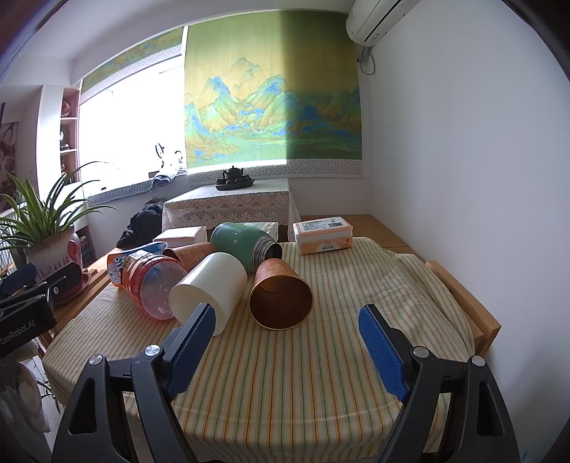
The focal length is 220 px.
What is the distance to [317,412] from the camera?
5.73 inches

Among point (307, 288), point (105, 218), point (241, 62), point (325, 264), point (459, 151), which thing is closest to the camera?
point (307, 288)

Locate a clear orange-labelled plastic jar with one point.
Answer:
(153, 285)

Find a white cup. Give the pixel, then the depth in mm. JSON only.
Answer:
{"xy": [210, 289], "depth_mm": 216}

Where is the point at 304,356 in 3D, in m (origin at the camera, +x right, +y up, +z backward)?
(0.019, -0.114, -0.208)

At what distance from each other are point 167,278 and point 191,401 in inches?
5.88

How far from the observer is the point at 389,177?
4.474ft

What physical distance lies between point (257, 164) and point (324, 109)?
2.311ft

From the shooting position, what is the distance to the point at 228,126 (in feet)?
4.97

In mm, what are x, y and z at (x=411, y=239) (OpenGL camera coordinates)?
(752, 42, -1165)

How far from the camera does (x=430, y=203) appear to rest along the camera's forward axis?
0.93m

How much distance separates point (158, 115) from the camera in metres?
1.89

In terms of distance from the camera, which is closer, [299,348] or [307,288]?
[299,348]

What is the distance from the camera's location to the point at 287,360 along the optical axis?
0.20 meters

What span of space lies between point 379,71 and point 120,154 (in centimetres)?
294.1

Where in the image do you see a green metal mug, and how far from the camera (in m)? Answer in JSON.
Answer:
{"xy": [244, 245], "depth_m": 0.335}

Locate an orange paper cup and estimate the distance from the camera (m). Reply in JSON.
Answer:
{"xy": [280, 297], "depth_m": 0.287}

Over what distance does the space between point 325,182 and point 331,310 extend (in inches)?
62.60

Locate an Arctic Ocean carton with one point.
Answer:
[118,265]

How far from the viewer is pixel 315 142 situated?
1.59 meters

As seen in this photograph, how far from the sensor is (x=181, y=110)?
4.725 ft

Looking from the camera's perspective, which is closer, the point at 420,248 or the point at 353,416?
the point at 353,416
